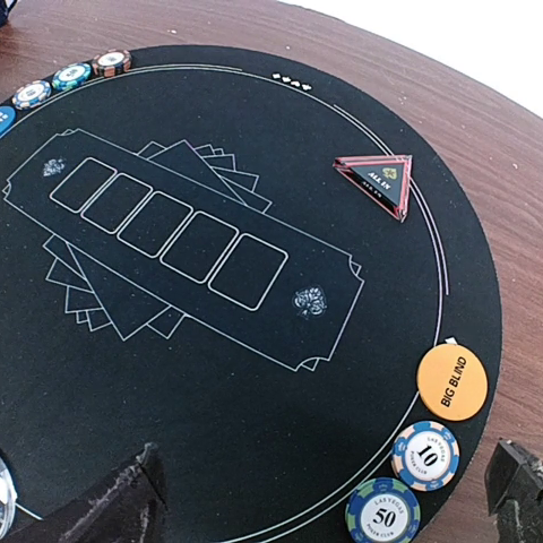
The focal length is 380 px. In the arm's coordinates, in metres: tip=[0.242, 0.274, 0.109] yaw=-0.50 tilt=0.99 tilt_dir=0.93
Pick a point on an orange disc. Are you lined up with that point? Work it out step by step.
Orange disc: at (450, 376)
Where the gripper would land if it went straight down: (292, 478)
Offset right in the picture ~ 0.094 m
Offset up in the picture ~ 0.057 m
Picture right, in the arm's axes = (cos(yaw), sin(yaw)) = (cos(-0.50), sin(-0.50)) = (0.878, -0.479)
Picture up, in the arm's axes = (-sin(yaw), cos(yaw)) = (0.479, 0.878)
Move = offset right * picture right + offset up * picture up = 0.094 * (0.878, -0.479) + 0.057 * (0.479, 0.878) = (0.110, 0.005) m
New position = tip + move = (0.242, 0.274) + (0.110, 0.005) = (0.352, 0.279) m
Distance to move = sqrt(0.110**2 + 0.005**2) = 0.110 m
Lined up (within 0.02 m)? 0.110 >= 0.02, so no
